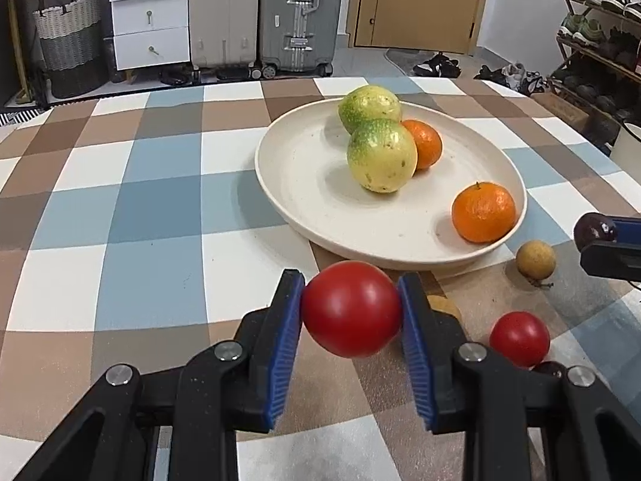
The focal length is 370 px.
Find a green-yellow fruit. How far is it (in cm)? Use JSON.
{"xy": [382, 152], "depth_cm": 29.0}
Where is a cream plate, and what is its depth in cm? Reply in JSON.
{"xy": [405, 230], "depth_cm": 28.7}
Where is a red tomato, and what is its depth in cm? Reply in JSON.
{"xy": [352, 311], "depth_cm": 10.3}
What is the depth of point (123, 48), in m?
1.517
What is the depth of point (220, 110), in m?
0.421
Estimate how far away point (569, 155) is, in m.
0.454
